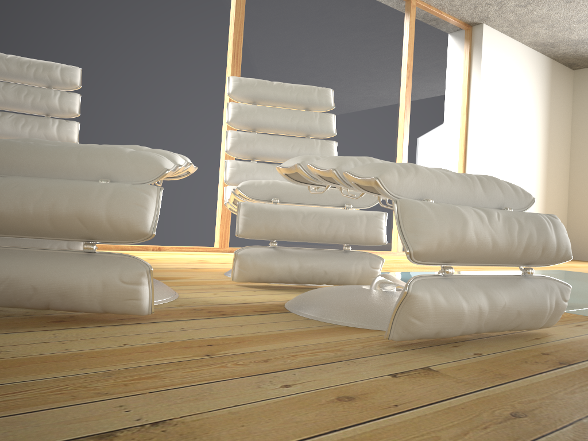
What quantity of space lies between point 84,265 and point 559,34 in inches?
231

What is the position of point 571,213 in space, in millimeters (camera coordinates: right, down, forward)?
(3546, 111, 6515)

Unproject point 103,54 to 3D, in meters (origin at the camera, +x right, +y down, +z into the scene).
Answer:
(-1.16, -0.91, 3.08)

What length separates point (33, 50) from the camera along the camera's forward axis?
285 centimetres

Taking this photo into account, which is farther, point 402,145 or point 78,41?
point 402,145

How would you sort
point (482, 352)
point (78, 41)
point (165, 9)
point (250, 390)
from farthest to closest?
point (165, 9) → point (78, 41) → point (482, 352) → point (250, 390)

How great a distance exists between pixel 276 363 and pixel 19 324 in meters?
0.55

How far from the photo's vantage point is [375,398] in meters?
0.71

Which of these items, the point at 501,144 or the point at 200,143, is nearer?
the point at 200,143

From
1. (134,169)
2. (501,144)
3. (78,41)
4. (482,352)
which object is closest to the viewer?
(482,352)

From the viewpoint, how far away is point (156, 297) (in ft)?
4.49

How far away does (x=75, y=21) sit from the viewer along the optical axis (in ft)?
9.79

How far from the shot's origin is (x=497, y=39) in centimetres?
550

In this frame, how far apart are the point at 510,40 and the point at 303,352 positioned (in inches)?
224

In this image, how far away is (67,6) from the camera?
296 centimetres

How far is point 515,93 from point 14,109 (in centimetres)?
513

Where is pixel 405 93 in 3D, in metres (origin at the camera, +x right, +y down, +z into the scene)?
(1.04, -1.05, 4.78)

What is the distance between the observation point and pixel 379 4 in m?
4.57

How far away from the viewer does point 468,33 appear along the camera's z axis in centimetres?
542

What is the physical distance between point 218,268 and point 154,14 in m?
1.84

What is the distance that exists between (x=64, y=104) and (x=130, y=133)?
72 cm

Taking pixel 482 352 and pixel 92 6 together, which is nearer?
pixel 482 352

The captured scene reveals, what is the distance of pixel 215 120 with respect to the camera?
356 centimetres
